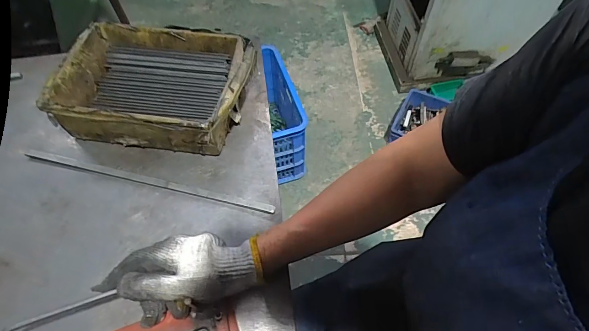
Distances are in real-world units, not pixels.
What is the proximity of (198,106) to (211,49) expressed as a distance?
91mm

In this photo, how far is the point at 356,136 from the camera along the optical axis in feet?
4.451

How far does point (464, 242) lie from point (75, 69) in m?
0.536

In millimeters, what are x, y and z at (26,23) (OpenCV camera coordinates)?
(-1168, -621, 1491)

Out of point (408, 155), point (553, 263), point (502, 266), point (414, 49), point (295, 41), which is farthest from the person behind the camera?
point (295, 41)

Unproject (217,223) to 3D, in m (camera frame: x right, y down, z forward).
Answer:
(-0.097, 0.073, 0.430)

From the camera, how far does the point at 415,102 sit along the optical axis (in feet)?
4.407

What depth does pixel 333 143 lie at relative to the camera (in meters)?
1.353

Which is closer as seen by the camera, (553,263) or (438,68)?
(553,263)

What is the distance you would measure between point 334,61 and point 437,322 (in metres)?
1.458

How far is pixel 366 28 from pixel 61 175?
61.43 inches

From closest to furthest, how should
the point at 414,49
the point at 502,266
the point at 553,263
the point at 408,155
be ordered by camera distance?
the point at 553,263
the point at 502,266
the point at 408,155
the point at 414,49

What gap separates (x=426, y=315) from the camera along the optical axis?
0.275 metres

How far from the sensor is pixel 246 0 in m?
1.740

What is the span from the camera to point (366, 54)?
1599 mm

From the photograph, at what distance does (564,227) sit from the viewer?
18.8 cm

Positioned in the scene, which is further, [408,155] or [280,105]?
[280,105]

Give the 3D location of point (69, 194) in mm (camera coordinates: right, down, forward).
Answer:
(-299, 38, 454)

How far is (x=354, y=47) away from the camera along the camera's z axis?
164.0cm

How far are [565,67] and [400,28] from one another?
4.410 feet

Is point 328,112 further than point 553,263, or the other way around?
point 328,112

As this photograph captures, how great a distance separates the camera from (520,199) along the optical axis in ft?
0.714

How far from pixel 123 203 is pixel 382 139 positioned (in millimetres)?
1078
